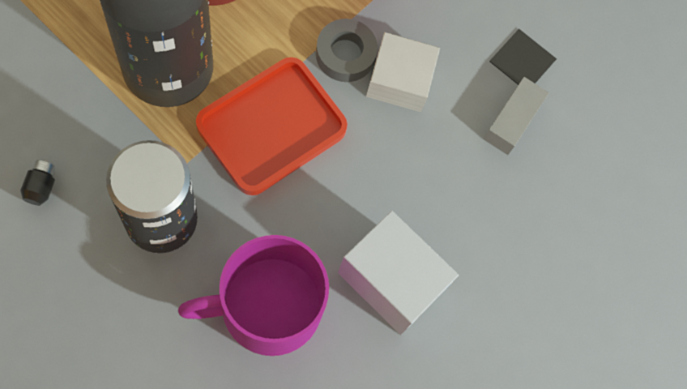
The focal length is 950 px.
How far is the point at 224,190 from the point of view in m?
0.889

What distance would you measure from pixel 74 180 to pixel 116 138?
5.5 cm

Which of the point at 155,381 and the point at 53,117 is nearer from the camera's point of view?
the point at 155,381

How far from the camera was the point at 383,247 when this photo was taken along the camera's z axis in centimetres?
82.2

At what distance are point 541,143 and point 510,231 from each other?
0.316 ft

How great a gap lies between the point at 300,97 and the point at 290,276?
17.7 centimetres

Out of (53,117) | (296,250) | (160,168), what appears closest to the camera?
(160,168)

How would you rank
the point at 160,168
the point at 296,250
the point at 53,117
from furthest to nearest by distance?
the point at 53,117 → the point at 296,250 → the point at 160,168

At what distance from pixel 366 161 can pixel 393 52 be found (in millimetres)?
107

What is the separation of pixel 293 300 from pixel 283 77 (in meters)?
0.219

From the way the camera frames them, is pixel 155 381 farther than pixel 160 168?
Yes

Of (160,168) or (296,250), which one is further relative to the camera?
(296,250)

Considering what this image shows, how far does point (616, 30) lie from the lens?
97.9 cm

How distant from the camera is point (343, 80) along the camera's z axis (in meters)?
0.930

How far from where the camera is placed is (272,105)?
0.915m

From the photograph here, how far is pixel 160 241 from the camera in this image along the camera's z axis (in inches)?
32.32

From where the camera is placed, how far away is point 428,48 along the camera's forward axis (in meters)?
0.912

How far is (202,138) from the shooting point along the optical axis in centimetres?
90.1

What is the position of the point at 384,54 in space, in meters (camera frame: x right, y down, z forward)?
(0.039, -0.133, 0.905)

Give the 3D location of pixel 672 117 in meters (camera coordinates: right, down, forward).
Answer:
(0.330, -0.077, 0.955)

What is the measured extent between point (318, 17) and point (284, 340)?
0.345 metres

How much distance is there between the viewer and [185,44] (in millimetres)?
801

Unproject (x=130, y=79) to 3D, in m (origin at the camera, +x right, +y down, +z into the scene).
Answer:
(-0.194, -0.105, 0.871)
